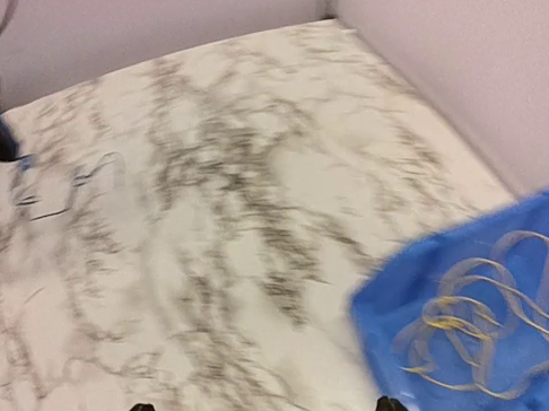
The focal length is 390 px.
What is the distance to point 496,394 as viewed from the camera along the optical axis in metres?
0.288

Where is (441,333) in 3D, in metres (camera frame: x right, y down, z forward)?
(0.158, 0.119, 0.332)

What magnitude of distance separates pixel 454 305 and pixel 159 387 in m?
0.290

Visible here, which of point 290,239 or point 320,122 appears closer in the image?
point 290,239

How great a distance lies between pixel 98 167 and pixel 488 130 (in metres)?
0.536

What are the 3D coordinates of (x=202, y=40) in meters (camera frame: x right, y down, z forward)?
(-0.143, -0.338, 0.738)

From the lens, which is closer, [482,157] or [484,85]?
[484,85]

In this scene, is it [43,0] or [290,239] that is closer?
[290,239]

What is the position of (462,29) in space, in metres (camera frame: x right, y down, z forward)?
(0.259, -0.244, 0.460)

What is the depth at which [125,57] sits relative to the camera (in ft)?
2.276

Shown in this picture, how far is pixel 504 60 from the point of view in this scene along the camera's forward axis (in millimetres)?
411

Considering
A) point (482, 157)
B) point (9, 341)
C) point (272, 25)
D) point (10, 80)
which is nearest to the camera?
point (9, 341)

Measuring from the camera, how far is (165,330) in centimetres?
34.9

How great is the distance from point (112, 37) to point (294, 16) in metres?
0.379

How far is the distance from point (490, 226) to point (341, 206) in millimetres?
183

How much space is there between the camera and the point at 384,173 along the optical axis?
46.9cm

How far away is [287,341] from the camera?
34.2 cm

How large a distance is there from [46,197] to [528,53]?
630 millimetres

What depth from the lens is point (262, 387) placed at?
1.035 feet

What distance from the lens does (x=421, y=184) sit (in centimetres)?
45.6

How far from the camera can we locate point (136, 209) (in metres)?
0.440

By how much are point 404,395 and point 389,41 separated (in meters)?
0.586

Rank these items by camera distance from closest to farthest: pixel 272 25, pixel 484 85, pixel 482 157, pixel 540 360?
pixel 540 360 < pixel 484 85 < pixel 482 157 < pixel 272 25
